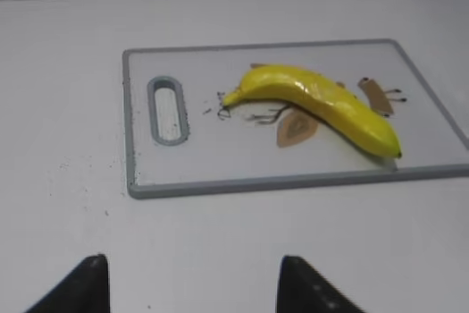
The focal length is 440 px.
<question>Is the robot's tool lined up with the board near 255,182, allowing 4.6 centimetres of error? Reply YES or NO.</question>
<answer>NO</answer>
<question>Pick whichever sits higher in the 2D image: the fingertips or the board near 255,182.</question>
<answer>the board near 255,182</answer>
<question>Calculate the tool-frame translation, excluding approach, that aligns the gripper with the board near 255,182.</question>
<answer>right 2.5 inches, down 3.4 inches</answer>
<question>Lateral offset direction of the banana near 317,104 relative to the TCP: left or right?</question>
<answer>right</answer>
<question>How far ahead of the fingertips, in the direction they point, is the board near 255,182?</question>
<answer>11.7 inches</answer>
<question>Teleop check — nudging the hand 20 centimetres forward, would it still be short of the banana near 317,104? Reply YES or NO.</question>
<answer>YES</answer>
